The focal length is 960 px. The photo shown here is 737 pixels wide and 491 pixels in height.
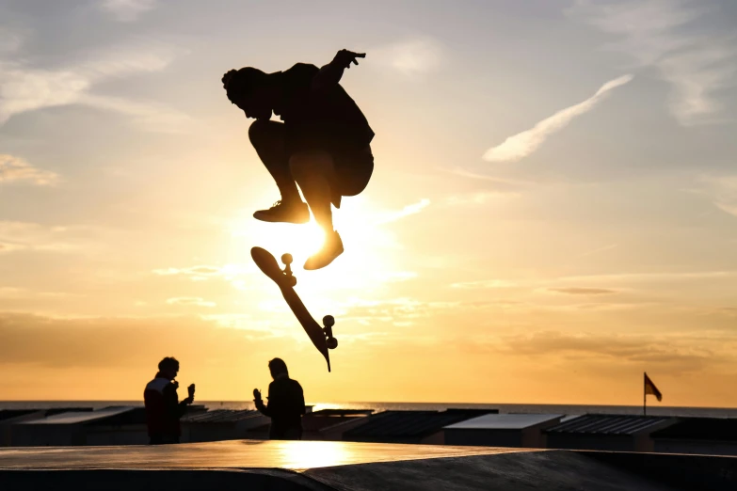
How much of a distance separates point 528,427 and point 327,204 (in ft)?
44.3

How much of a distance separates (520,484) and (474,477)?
372mm

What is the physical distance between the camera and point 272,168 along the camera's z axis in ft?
38.6

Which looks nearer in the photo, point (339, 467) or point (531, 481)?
point (339, 467)

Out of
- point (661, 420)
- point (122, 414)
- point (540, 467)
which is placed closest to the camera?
point (540, 467)

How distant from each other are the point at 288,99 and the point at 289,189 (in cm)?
136

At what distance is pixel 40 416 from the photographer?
107 feet

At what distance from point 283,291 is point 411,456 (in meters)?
4.92

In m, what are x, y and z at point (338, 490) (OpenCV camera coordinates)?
(-0.18, 1.45, 5.64)

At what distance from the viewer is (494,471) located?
287 inches

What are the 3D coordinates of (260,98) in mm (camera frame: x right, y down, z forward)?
(-1240, -1687, 10945)

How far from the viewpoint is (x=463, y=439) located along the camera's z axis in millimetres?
23234

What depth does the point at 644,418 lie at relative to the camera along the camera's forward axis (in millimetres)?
25125

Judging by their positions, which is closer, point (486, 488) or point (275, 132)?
point (486, 488)

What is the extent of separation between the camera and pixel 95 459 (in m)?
7.28

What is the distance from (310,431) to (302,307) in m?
16.2

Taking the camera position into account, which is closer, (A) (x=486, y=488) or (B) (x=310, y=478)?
(B) (x=310, y=478)

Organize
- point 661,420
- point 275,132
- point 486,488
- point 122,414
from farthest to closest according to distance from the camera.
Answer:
1. point 122,414
2. point 661,420
3. point 275,132
4. point 486,488

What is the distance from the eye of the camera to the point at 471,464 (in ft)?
24.0

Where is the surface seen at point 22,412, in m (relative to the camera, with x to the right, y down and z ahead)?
(-12.63, 6.09, 34.84)

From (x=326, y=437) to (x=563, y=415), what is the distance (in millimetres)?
6511

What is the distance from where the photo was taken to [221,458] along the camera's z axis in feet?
23.6

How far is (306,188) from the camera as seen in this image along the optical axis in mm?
11180
